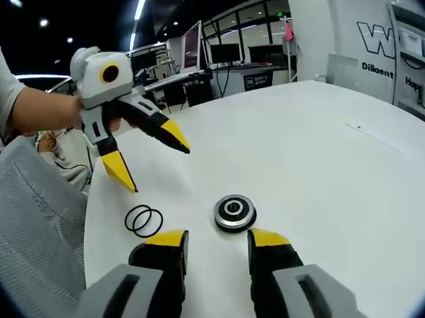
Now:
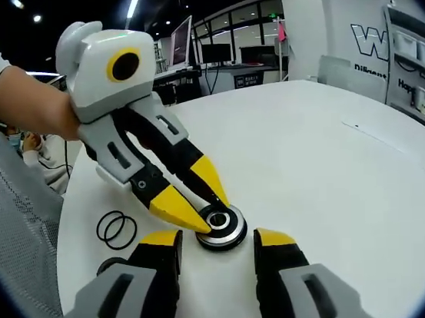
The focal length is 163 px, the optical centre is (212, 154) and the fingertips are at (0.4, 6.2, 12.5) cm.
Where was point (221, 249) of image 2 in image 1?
[235, 231]
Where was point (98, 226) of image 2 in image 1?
[126, 218]
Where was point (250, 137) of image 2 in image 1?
[258, 140]
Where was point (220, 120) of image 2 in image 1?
[231, 124]
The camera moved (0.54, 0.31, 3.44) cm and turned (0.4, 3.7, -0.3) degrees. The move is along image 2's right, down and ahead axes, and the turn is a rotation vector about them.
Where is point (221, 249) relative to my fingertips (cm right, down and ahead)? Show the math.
Same point in image 1: (235, 231)
Lens distortion: too large to triangulate
Estimated depth ≈ 11.4 cm
Right of the camera ≈ 0.7 cm
Down from the camera ≈ 7.6 cm
From the fingertips = (right, down, depth) - fingertips = (0.7, 7.6, 11.4) - (0.4, 6.2, 12.5) = (0.3, 1.4, -1.1) cm
Between the fingers? maybe
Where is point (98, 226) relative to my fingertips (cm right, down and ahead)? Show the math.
Same point in image 1: (126, 218)
Lens distortion: too large to triangulate
Estimated depth ≈ 14.4 cm
Right of the camera ≈ -13.5 cm
Down from the camera ≈ 8.5 cm
From the fingertips = (right, down, depth) - fingertips = (-13.5, 8.5, 14.4) - (0.4, 6.2, 12.5) = (-13.9, 2.3, 1.9) cm
Between the fingers? no
